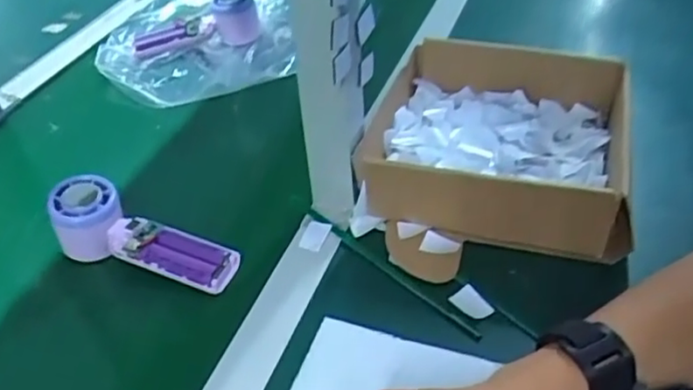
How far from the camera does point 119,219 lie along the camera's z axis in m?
0.543

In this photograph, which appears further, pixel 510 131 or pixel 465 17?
pixel 465 17

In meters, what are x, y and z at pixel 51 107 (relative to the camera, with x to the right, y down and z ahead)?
(-0.331, -0.098, 0.727)

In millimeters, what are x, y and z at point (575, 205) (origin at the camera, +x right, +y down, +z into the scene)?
(175, 8, 494)

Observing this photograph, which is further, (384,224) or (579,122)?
(579,122)

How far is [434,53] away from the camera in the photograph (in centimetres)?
67.5

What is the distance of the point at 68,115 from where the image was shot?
2.357ft

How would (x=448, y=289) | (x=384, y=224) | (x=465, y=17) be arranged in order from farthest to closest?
(x=465, y=17)
(x=384, y=224)
(x=448, y=289)

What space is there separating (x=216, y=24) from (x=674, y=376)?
0.640 m

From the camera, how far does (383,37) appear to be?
1.155 meters

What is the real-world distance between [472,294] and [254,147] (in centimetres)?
36.7

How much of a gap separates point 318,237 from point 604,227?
230 mm

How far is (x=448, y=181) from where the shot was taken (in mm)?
509

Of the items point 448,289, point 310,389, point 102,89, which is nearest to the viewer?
point 310,389

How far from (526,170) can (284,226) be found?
1.176ft

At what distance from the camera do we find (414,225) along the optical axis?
552mm

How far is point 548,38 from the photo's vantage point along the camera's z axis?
1213 mm

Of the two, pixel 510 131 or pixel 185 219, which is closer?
pixel 510 131

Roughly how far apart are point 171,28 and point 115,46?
0.241ft

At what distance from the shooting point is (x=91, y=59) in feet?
2.585

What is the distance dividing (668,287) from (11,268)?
27.54 inches

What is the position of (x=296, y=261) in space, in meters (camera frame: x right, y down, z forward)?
(-0.042, 0.056, 0.538)

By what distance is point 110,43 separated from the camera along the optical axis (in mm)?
801
